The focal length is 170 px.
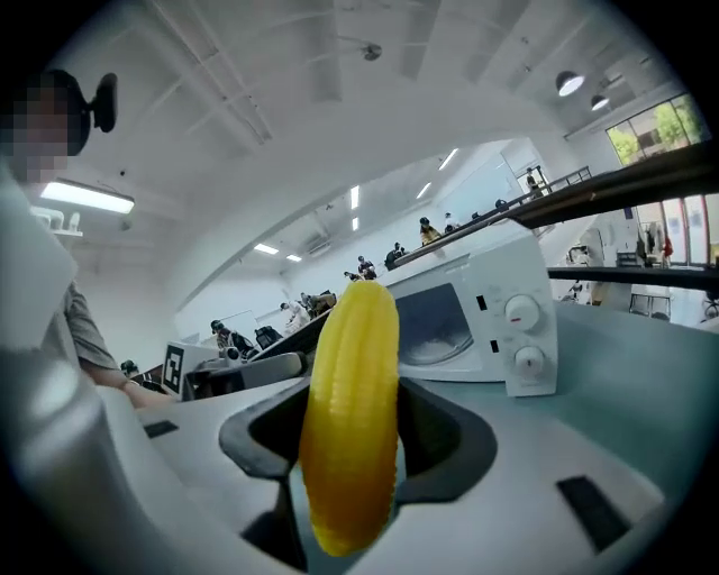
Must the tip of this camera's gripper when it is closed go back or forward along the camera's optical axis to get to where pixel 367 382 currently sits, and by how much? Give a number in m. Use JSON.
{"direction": "back", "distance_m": 0.031}

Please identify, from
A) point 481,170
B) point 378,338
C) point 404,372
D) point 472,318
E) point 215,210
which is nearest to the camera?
point 378,338

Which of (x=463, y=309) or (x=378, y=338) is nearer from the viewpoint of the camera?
(x=378, y=338)

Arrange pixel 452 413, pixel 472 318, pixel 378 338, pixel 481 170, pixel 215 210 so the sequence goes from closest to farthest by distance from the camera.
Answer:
pixel 452 413
pixel 378 338
pixel 472 318
pixel 215 210
pixel 481 170

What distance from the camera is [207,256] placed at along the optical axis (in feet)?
6.31

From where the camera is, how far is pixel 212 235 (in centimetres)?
188.1

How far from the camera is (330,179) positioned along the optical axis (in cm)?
185.1

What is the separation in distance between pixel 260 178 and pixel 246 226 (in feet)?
2.21

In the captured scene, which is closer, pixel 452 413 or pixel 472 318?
pixel 452 413

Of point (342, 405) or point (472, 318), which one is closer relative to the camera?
point (342, 405)

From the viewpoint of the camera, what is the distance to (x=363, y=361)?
8.1 cm

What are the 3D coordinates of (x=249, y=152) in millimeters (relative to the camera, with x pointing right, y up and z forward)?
(-1520, 1937, 1711)

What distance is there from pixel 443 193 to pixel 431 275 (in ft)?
20.80

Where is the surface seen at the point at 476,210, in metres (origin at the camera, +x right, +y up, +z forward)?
(3.407, 2.361, 4.087)

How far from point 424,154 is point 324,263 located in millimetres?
4665

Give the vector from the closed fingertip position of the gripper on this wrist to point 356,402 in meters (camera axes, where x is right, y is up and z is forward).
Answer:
(0.006, 0.002, -0.037)

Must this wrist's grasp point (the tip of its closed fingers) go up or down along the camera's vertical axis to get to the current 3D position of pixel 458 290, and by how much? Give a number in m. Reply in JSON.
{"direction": "up", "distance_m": 0.055}

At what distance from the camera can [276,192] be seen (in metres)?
1.85

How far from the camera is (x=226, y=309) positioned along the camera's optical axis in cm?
354.6

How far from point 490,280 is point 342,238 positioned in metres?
6.01

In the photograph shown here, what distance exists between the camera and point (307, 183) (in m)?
1.85

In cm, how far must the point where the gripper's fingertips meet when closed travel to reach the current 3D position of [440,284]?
19.6

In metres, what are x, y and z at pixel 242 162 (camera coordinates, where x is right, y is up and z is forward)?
(-1.626, 1.794, 1.729)

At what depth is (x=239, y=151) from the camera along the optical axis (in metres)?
1.67

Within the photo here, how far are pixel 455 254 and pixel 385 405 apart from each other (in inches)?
8.99

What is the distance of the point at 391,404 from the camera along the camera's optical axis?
7.4 cm

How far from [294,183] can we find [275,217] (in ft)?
1.61
